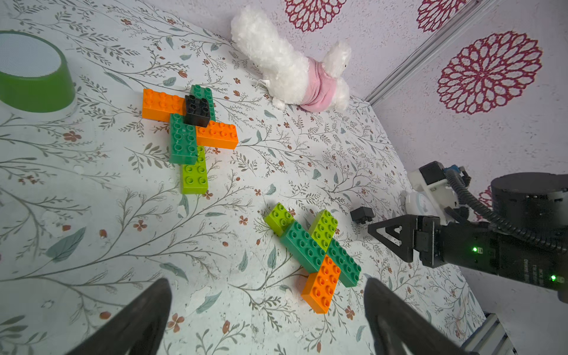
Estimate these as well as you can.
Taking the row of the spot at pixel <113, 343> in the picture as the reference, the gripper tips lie above it.
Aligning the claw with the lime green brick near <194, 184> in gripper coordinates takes 100 millimeters to the left and 39 millimeters down.
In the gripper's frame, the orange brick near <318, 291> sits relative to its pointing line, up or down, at 155 millimeters down.
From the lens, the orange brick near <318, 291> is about 259 millimeters away.
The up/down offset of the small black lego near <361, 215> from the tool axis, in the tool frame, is 166 millimeters down.
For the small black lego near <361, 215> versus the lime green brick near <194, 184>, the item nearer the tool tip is the lime green brick.
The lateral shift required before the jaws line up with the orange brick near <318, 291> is 63 millimeters to the right.
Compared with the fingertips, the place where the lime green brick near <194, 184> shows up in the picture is higher.
